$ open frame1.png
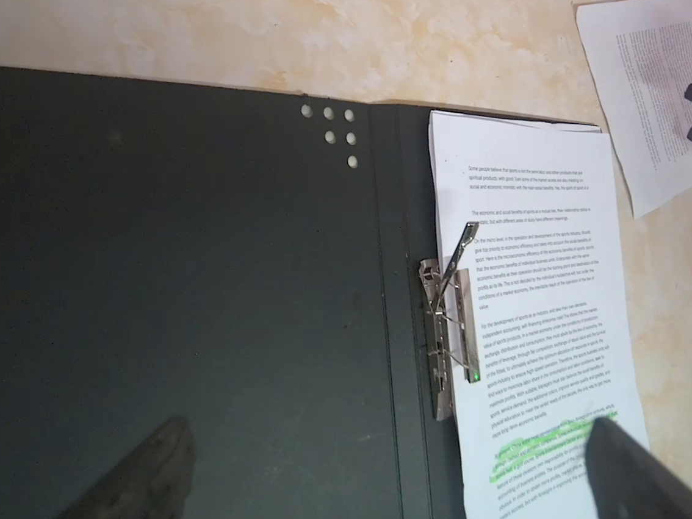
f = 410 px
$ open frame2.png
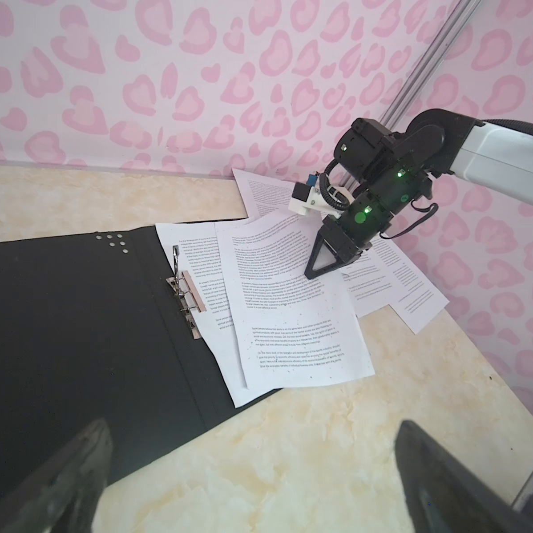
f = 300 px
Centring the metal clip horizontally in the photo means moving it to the right.
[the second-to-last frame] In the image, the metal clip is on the right.
